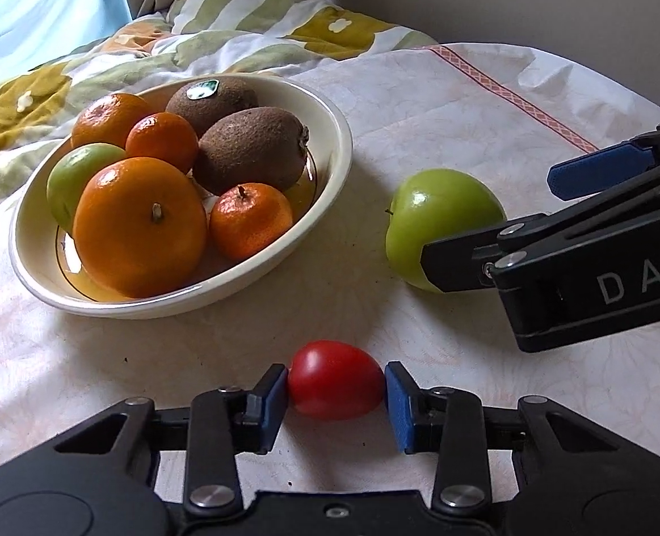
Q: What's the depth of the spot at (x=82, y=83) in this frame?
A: I'd estimate 65.3 centimetres.
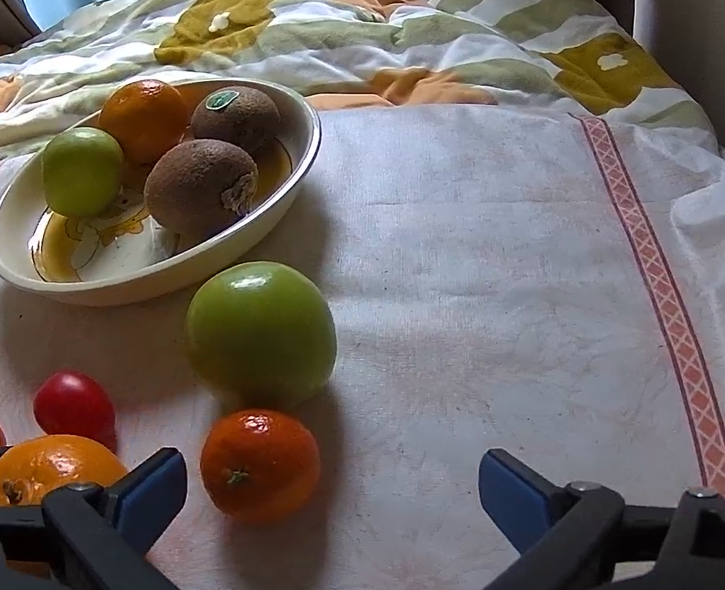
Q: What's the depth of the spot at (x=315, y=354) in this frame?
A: I'd estimate 18.3 centimetres.
